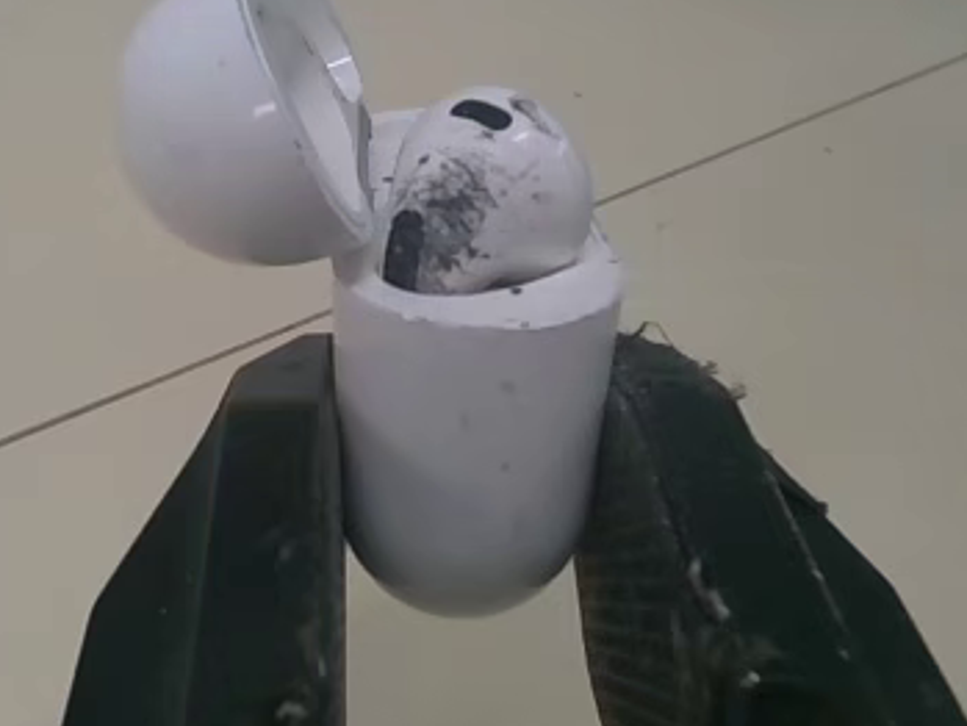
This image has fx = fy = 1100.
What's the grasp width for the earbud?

1.3 centimetres

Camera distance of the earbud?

7.1 centimetres

